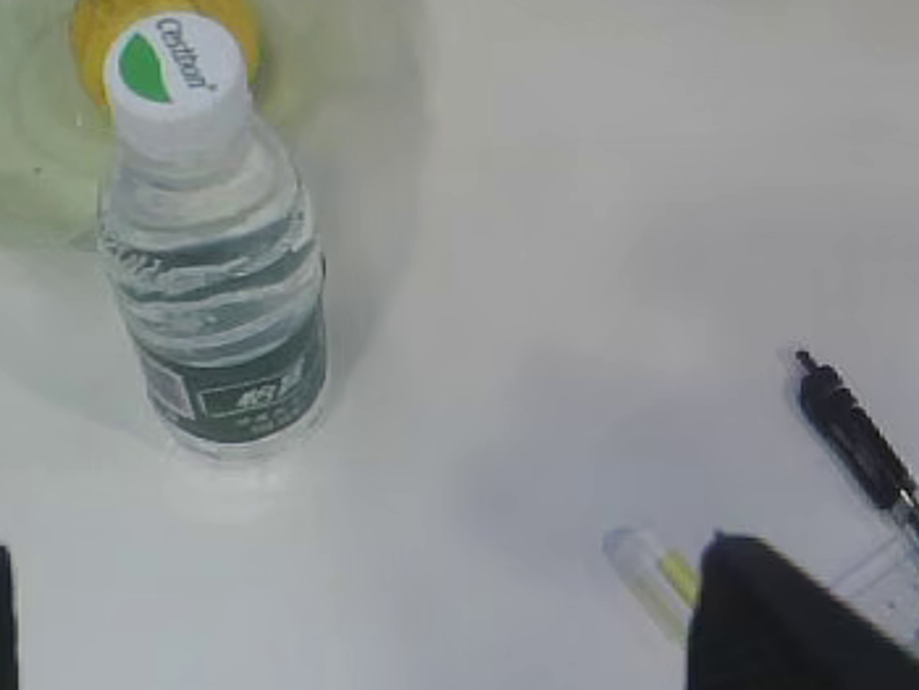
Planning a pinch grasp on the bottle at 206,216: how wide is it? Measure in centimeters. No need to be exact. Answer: 6 cm
